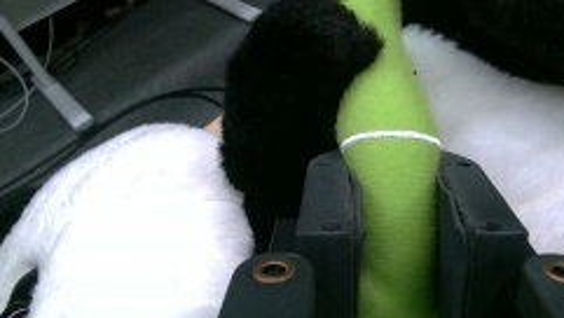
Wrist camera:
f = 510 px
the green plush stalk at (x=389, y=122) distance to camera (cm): 10.0
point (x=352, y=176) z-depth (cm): 9.5
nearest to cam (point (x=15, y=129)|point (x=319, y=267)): point (x=319, y=267)
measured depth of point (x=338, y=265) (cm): 7.6
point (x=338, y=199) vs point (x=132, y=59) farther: point (x=132, y=59)
